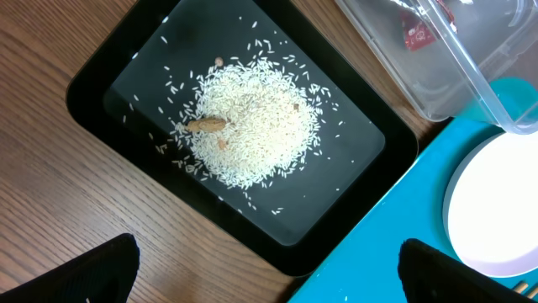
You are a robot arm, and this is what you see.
- the black tray at 294,236 sideways correction: 28 millimeters right.
- the black tray at 294,236 axial distance ahead of gripper: 161 millimeters.
